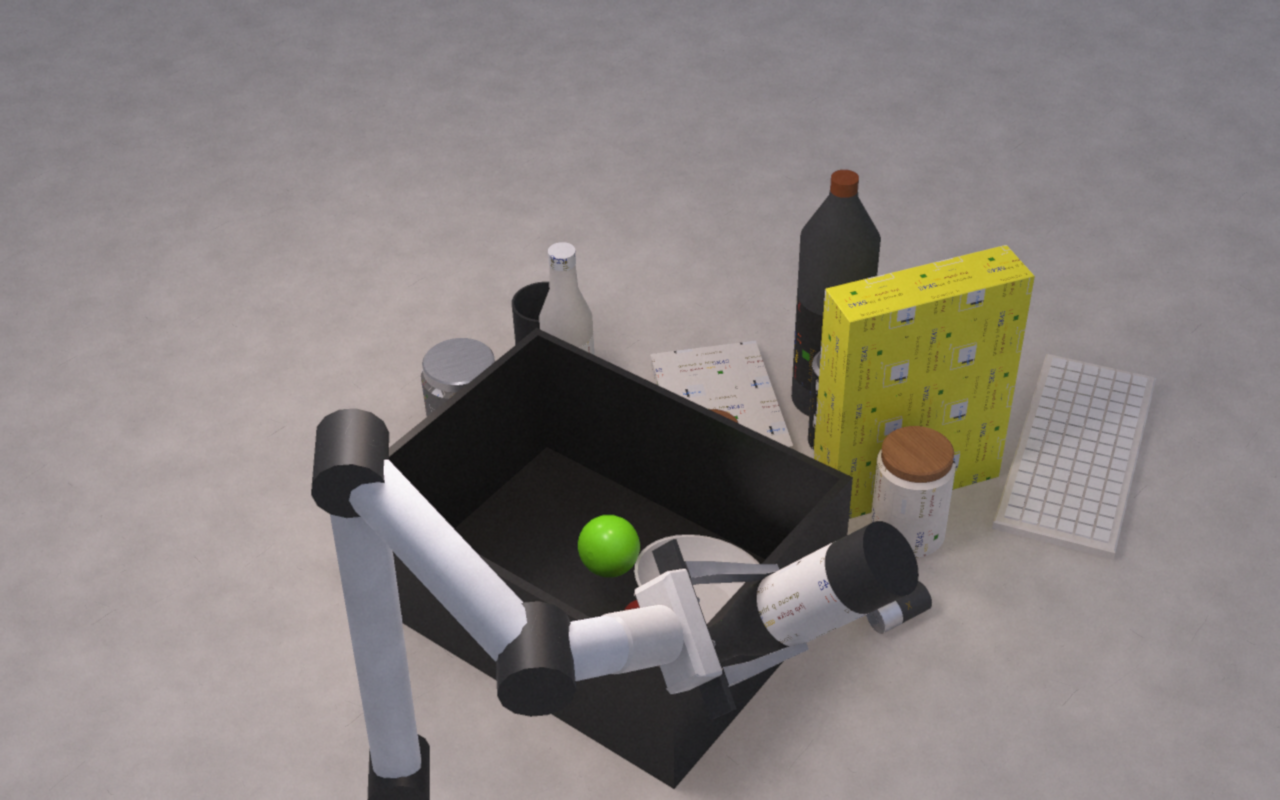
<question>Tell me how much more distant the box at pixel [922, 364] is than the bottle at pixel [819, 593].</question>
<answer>0.43 m</answer>
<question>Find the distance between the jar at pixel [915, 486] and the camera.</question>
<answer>1.65 m</answer>
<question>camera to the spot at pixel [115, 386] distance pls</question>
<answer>1.96 m</answer>
